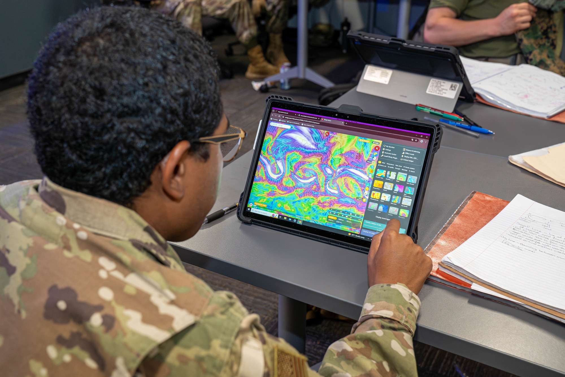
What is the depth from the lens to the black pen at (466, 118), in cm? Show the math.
Edges: (454, 109), (479, 127)
True span parallel to the image plane ~ 8.7 cm
Span in pixels = sqrt((479 - 454)**2 + (127 - 109)**2) = 31 px
Focal length ~ 450 px
Depth = focal length * true span / span in pixels = 450 * 8.7 / 31 = 126.3 cm
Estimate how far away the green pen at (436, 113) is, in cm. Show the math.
Edges: (415, 107), (463, 119)
True span parallel to the image plane ~ 14.3 cm
Span in pixels = sqrt((463 - 415)**2 + (119 - 107)**2) = 49 px
Depth = focal length * true span / span in pixels = 450 * 14.3 / 49 = 131.3 cm
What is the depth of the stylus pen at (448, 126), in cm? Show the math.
Edges: (424, 117), (479, 136)
True span parallel to the image plane ~ 16.1 cm
Span in pixels = sqrt((479 - 424)**2 + (136 - 117)**2) = 58 px
Depth = focal length * true span / span in pixels = 450 * 16.1 / 58 = 124.9 cm
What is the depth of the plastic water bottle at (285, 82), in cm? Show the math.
Edges: (285, 62), (284, 89)
True span parallel to the image plane ~ 21.2 cm
Span in pixels = sqrt((285 - 284)**2 + (89 - 62)**2) = 27 px
Depth = focal length * true span / span in pixels = 450 * 21.2 / 27 = 353.3 cm
